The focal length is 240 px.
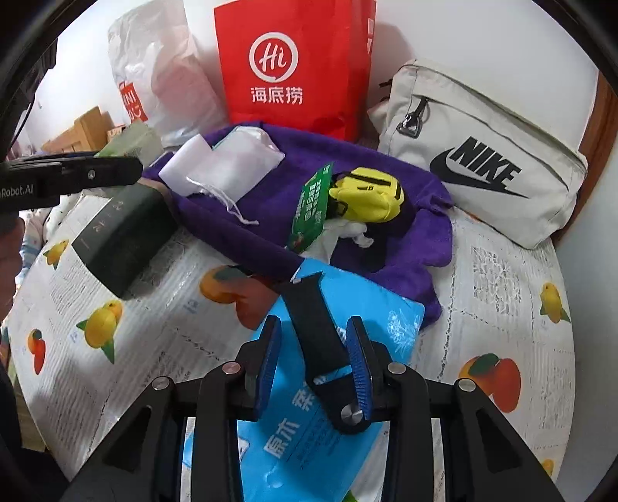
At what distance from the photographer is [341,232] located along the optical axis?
222mm

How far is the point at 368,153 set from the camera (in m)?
0.291

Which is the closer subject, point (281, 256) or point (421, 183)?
point (281, 256)

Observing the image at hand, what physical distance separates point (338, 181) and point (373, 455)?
0.860ft

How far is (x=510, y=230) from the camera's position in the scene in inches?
9.59

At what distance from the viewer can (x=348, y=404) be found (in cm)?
9.8

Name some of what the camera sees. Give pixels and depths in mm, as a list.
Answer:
- black strap (320, 336): 122 mm
- blue tissue pack (386, 313): 130 mm

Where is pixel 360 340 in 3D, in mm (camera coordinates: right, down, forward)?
(19, 32, 93)

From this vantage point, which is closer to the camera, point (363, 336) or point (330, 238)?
point (363, 336)

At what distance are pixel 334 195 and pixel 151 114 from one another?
37.5 cm

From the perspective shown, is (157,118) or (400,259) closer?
(400,259)

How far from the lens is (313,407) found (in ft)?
0.327

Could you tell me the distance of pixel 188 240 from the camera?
0.238 meters

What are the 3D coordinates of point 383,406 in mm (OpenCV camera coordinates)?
(22, 45, 63)

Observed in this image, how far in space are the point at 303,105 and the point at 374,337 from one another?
0.326 m

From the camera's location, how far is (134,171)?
0.109 m

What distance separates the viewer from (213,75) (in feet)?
1.221

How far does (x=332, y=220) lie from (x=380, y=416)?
0.185m
